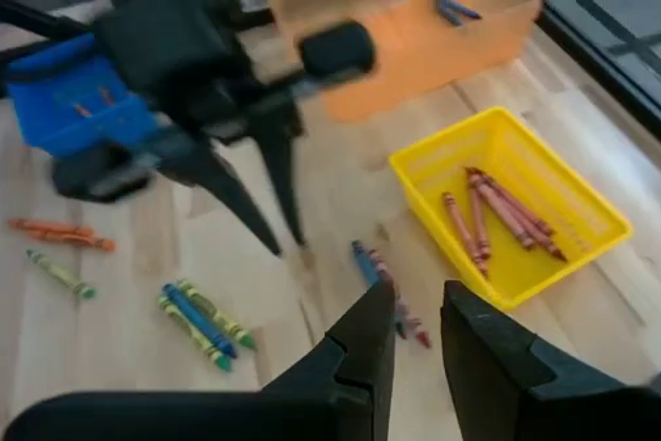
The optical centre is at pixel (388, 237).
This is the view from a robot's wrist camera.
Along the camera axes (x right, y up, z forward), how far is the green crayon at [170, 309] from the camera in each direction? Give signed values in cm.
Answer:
-17.0, -6.1, 33.7
